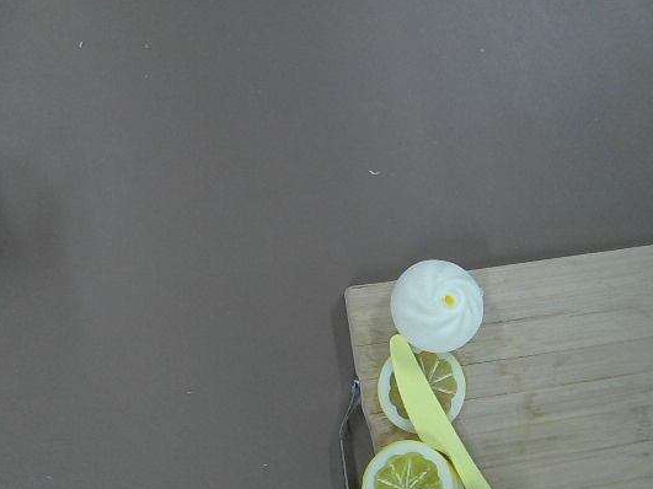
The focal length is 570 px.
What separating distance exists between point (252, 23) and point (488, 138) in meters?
0.196

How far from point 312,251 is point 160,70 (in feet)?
0.567

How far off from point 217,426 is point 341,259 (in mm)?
141

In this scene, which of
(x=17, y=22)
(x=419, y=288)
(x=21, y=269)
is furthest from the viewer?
(x=17, y=22)

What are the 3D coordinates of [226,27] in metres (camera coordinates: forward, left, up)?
(0.428, 0.074, 0.161)

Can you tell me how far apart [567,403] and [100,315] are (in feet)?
1.048

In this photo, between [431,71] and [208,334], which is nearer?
[208,334]

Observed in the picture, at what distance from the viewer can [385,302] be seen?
0.384 meters

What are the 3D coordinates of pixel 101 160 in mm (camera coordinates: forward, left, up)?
(399, 158, 59)

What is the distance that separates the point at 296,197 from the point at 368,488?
0.199 metres

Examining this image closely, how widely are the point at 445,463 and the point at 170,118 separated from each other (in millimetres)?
299

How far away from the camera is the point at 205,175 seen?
40.5cm

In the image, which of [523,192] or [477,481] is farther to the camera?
[523,192]

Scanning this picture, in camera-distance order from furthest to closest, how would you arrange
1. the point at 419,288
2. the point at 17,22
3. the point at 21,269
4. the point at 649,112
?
the point at 649,112
the point at 17,22
the point at 21,269
the point at 419,288

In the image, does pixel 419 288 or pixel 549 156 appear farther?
pixel 549 156

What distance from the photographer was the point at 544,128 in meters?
0.440

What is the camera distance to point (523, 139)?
0.436 m

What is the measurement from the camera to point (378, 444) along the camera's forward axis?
1.202ft

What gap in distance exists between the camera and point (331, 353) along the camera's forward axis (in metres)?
0.390

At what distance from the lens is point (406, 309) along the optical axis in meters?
0.357

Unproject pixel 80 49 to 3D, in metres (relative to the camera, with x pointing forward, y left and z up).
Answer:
(0.413, 0.178, 0.141)

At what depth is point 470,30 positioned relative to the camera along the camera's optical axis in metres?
0.449

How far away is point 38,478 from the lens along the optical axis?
0.355 meters
